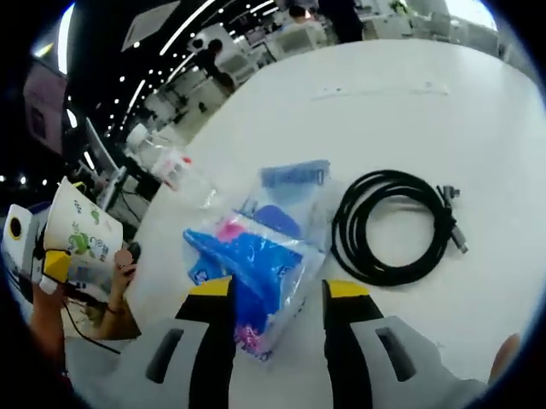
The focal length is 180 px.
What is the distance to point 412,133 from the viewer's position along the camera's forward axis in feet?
0.571

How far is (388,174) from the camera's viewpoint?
14.8 cm

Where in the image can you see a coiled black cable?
[394,227]

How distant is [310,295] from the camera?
143mm

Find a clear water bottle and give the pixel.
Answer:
(175, 167)

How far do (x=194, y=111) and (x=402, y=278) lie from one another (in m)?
5.611

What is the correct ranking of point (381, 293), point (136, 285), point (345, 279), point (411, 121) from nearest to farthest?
point (381, 293) < point (345, 279) < point (411, 121) < point (136, 285)

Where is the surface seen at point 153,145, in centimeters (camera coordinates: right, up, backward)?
(-17.4, 7.9, -20.4)

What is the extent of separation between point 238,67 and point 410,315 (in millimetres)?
2986

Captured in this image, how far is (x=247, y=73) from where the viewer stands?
7.285 ft

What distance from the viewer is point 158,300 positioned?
231 millimetres

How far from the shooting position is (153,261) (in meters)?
0.299

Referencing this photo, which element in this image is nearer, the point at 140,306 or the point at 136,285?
the point at 140,306

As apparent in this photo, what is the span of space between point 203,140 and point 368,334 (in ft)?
1.926

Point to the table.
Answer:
(443, 136)

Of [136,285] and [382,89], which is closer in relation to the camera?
[382,89]

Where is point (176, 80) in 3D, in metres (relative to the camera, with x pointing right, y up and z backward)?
(-2.917, 3.498, -3.772)

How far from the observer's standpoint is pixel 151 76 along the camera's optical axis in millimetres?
3445

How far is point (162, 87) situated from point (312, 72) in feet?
18.696

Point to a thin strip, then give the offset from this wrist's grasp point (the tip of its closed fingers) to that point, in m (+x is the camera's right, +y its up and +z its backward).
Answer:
(380, 89), offset (0.182, 0.264, -0.123)

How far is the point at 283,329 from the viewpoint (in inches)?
5.27
